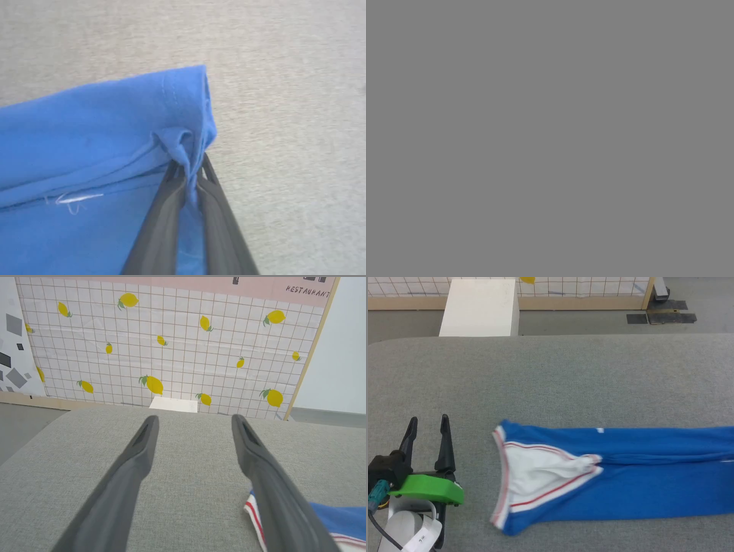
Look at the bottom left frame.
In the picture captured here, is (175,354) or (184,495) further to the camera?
(175,354)

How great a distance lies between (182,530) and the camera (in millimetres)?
189

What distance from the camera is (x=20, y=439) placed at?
0.785m

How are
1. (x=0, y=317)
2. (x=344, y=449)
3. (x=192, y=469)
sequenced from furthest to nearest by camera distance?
(x=0, y=317)
(x=344, y=449)
(x=192, y=469)

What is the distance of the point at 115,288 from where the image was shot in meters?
0.664

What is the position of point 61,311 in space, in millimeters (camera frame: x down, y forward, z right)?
(-407, 717, -479)

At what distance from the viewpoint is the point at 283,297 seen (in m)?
0.636

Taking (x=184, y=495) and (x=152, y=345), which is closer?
(x=184, y=495)

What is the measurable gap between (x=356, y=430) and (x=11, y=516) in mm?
587

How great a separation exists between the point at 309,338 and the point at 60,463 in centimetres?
86.8

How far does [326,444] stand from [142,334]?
69.8 cm

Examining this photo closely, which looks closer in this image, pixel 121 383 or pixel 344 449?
pixel 344 449

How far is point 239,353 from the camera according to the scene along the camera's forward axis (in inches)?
29.47

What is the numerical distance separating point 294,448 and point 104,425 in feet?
1.087

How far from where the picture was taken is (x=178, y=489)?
23.0 cm

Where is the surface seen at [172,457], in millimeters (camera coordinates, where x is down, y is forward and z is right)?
(62, 277, -15)

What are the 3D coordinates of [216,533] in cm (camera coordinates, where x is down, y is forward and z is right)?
(11.9, 18.8, 3.3)

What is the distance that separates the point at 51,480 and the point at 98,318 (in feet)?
2.268

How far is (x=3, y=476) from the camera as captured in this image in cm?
23.3

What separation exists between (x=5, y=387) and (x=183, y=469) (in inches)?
44.19

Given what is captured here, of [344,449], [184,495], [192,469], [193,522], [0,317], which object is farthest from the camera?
[0,317]

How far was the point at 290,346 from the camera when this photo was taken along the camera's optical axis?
28.19 inches

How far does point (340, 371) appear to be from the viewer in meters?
0.912
